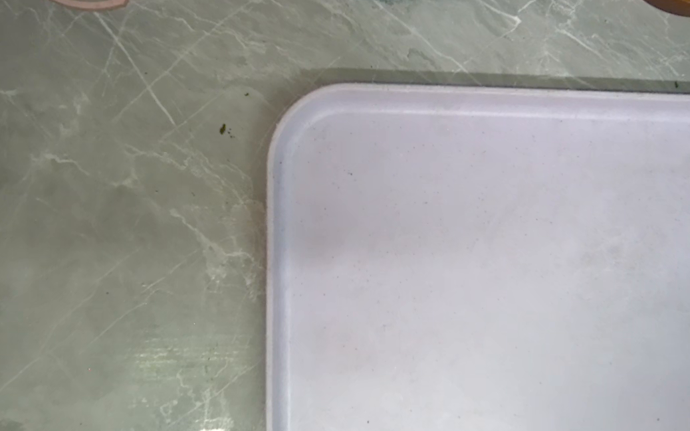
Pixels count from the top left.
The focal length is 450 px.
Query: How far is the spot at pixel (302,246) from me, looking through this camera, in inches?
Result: roughly 8.0 in
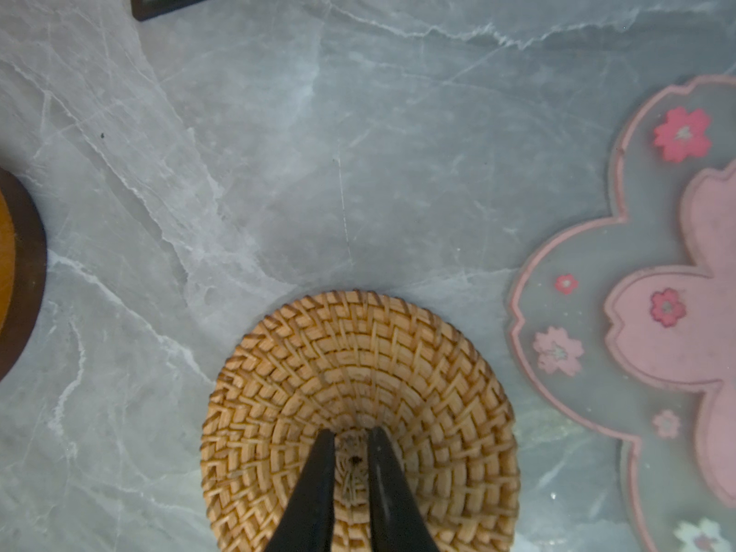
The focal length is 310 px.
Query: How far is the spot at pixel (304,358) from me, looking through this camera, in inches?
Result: roughly 4.2 in
